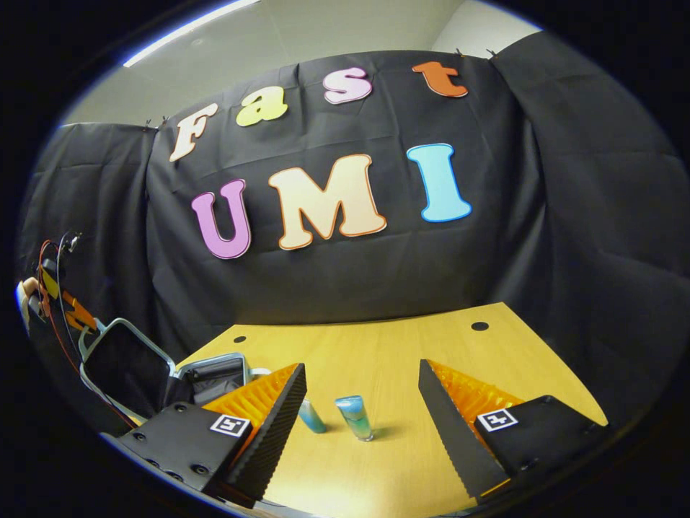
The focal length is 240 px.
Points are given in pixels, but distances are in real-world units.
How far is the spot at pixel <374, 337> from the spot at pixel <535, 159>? About 96.3 cm
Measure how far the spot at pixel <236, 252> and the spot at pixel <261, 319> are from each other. About 33.8 cm
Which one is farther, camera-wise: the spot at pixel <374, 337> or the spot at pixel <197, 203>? The spot at pixel <197, 203>
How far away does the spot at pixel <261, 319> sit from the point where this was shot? About 91.7 cm
